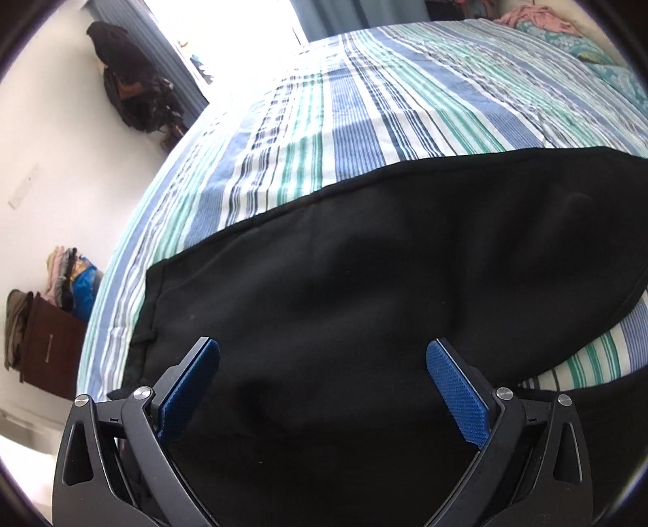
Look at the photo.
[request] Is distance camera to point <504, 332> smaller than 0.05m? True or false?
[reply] false
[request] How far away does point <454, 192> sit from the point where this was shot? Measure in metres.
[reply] The camera is 0.173m from point <454, 192>.
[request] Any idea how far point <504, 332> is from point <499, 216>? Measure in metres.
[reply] Roughly 0.089m in a straight line.
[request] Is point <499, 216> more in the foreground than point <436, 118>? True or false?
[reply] true
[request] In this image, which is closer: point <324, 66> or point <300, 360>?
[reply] Going with point <300, 360>.
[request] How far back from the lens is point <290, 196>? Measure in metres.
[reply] I'd estimate 0.248m.
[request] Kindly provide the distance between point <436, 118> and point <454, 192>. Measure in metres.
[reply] roughly 0.148m
